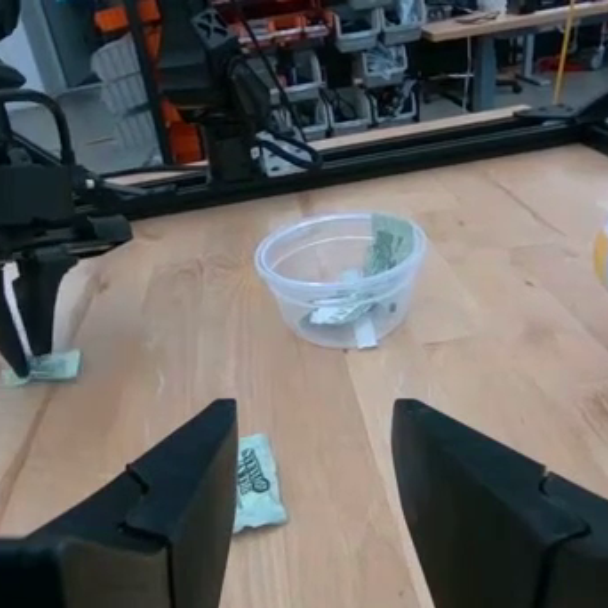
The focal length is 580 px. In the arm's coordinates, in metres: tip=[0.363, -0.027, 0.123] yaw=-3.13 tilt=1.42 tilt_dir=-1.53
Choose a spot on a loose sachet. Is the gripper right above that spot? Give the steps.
Loose sachet: pixel (255, 484)
Going straight down, the gripper lands: below the image
Error right in the image ≈ -0.035 m
Error up in the image ≈ 0.117 m
Image right, in the arm's axes = (cos(yaw), sin(yaw)) = (cos(-3.13), sin(-3.13)) = (-1.000, -0.012)
Image up, in the arm's axes = (-sin(yaw), cos(yaw)) = (0.012, -1.000)
Move = error right × image right + error up × image up = -0.035 × (-1.000, -0.012) + 0.117 × (0.012, -1.000) = (0.036, -0.117) m
Goal = tip + move = (0.363, -0.027) + (0.036, -0.117) = (0.399, -0.144) m
Length of the move = √(0.036² + (-0.117)²) = 0.122 m
Lined up (within 0.02 m)? 0.122 ≥ 0.02, so no
